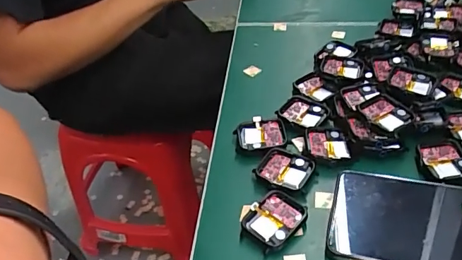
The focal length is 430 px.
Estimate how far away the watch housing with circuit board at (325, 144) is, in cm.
37.7
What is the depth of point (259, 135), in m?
0.386
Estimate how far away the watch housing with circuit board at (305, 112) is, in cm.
41.0
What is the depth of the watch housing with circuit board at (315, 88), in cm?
43.5
